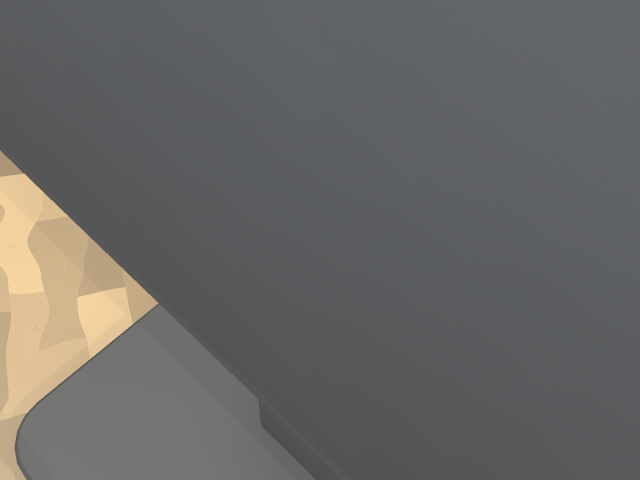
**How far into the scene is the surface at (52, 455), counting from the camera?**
approximately 449 mm

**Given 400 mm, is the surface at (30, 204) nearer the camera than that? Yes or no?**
no

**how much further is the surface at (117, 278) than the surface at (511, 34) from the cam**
approximately 363 mm

